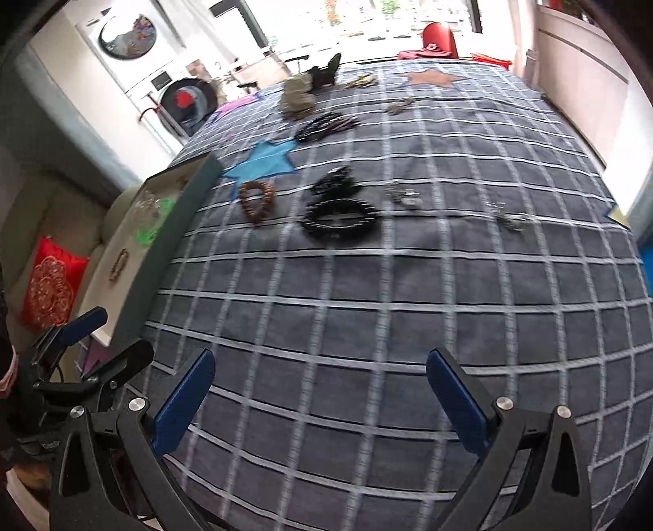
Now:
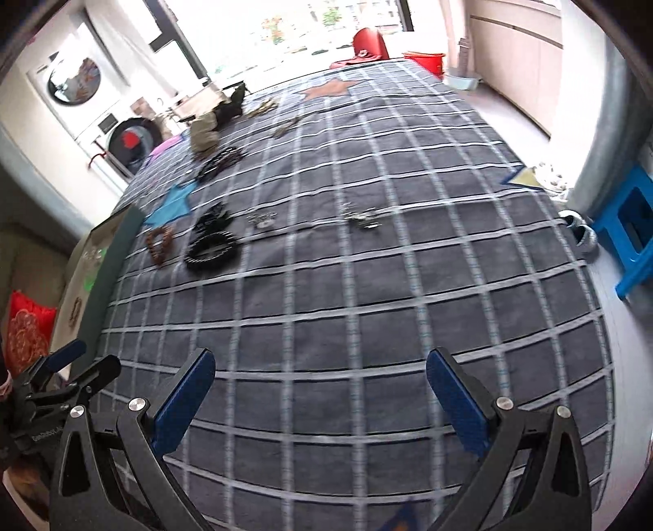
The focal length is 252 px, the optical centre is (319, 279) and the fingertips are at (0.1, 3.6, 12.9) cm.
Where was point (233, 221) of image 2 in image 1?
[362, 191]
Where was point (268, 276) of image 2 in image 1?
[422, 259]
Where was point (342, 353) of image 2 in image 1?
[503, 349]
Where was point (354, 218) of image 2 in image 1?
[502, 218]
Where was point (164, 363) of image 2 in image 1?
[269, 343]
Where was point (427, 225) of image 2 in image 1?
[558, 240]
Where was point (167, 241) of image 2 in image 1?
[270, 197]
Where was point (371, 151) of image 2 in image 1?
[500, 154]
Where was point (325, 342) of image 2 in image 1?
[486, 336]
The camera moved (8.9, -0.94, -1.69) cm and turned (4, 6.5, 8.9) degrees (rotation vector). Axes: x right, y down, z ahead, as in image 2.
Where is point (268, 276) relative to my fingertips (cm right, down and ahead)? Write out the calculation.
In image 1: (422, 259)
Lens distortion: small
Corrected for the turn = (422, 259) rotated by (-4, -6.5, -8.9) degrees = (387, 264)
Parallax in x = 387 - 268 = 119 px
Pixels from centre = 387 - 319 = 68 px
Depth = (focal length × move right - pixels from centre × move ahead) / parallax = (252 × 8.9 - 68 × (-1.69)) / 119 = (2242.8 - (-114.92)) / 119 = 2357.72 / 119 = 19.8 cm
Right of the camera = (x - centre x) × depth / focal length = (268 - 319) × 19.8 / 252 = -4.0 cm
Down from the camera = (y - centre y) × depth / focal length = (276 - 279) × 19.8 / 252 = -0.2 cm
Offset = (right, down, depth) - fingertips = (-4.0, -0.2, 19.8) - (0.1, 3.6, 12.9) = (-4.1, -3.8, 6.9) cm
Between the fingers? no
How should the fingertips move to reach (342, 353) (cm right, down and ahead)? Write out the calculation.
In image 1: (503, 349)
Lens distortion: too large to triangulate
Depth by eye ≈ 14.6 cm
Right of the camera = (x - centre x) × depth / focal length = (342 - 319) × 14.6 / 252 = 1.3 cm
Down from the camera = (y - centre y) × depth / focal length = (353 - 279) × 14.6 / 252 = 4.3 cm
Offset = (right, down, depth) - fingertips = (1.3, 4.3, 14.6) - (0.1, 3.6, 12.9) = (1.2, 0.7, 1.7) cm
Between the fingers? maybe
